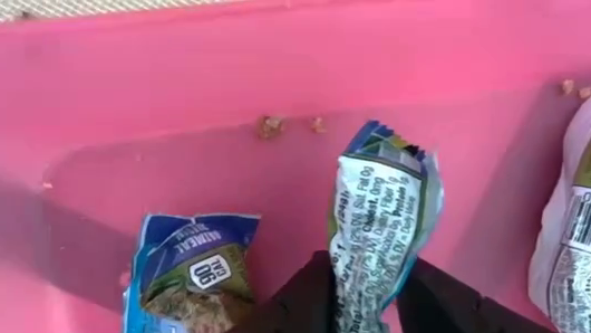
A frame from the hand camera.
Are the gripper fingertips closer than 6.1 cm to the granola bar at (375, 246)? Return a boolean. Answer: True
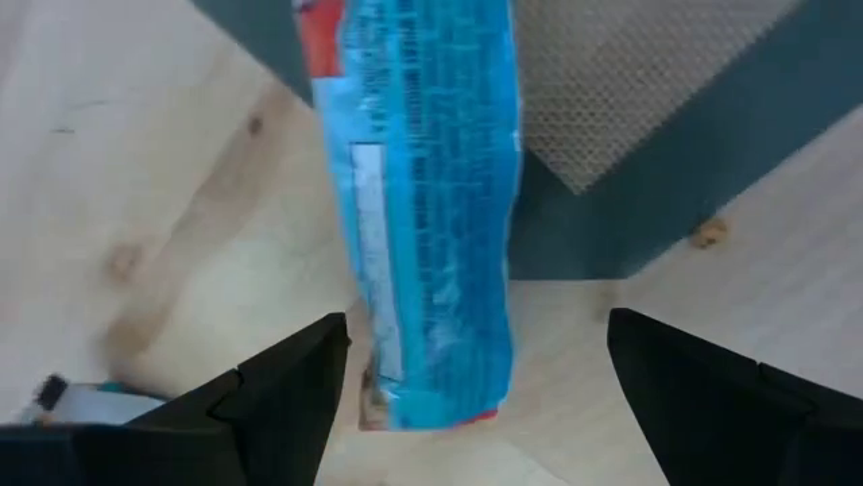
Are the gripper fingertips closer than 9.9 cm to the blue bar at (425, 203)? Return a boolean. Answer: True
